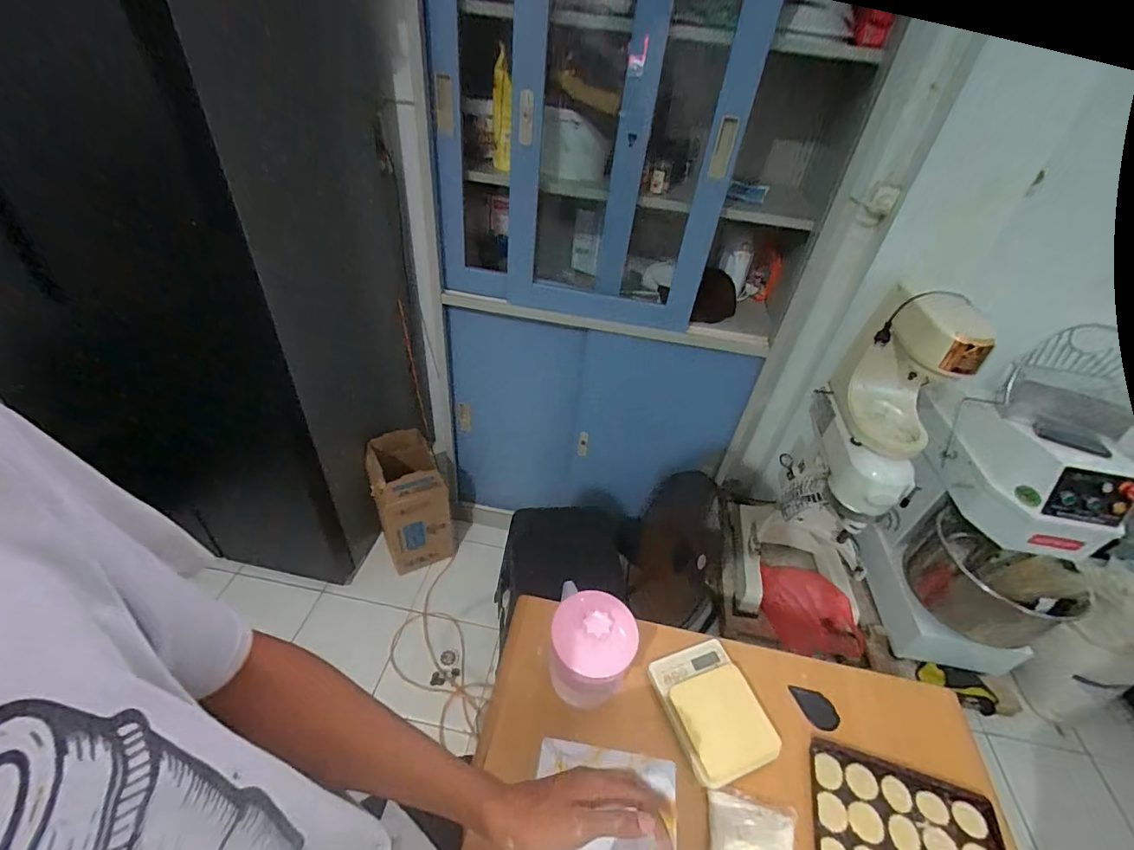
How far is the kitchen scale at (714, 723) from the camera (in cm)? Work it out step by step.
Opposite edges: (682, 649), (746, 775)
Actual size: about 21.2 cm
Size in pixels = sqrt((746 - 682)^2 + (775 - 649)^2) = 141 px
Focal length: about 490 px
Depth = focal length * actual size / size in pixels = 490 * 21.2 / 141 = 73.7 cm
